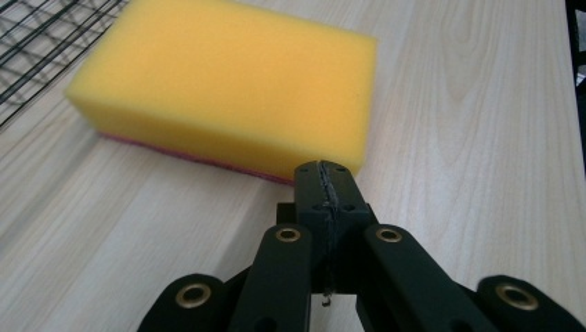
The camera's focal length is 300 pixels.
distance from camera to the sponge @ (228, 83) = 11.8 cm
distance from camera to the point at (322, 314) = 9.3 cm
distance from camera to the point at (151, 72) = 11.5 cm
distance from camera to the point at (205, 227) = 11.8 cm
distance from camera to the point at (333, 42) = 13.7 cm
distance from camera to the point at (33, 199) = 11.5 cm
